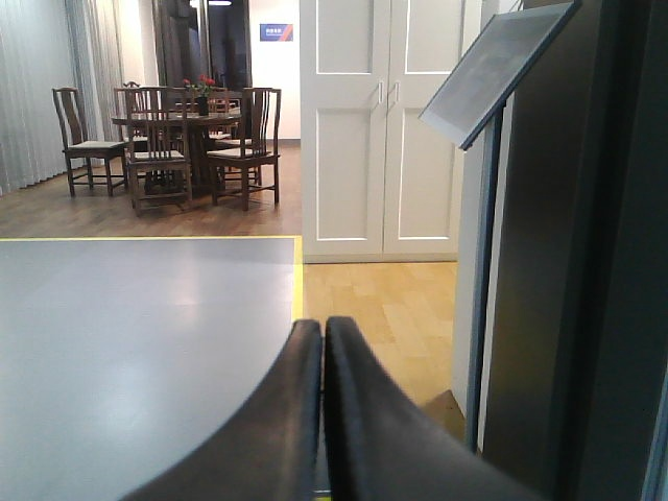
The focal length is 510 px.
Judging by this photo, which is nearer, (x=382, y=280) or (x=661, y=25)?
(x=661, y=25)

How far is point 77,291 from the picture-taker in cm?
273.3

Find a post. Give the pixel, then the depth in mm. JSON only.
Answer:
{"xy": [491, 73], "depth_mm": 705}

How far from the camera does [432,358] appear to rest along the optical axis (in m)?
1.998

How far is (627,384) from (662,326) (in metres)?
0.041

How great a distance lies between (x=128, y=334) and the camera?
7.354 feet

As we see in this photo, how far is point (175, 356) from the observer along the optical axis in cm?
205.0

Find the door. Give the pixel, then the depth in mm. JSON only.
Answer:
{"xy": [595, 262], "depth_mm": 308}

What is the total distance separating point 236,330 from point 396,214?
1.224m

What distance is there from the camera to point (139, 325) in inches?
91.88

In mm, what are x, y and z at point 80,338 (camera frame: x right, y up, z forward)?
(-1024, -477, 2216)

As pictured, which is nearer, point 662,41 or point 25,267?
point 662,41

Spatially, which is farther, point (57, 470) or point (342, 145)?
point (342, 145)

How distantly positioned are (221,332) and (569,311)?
203.5cm

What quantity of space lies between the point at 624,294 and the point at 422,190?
272.9 centimetres

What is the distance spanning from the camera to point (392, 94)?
2.814 metres

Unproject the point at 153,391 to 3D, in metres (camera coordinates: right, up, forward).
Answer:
(-0.586, -0.579, 1.818)

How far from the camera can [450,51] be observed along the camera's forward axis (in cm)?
275.0

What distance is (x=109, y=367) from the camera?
1976mm
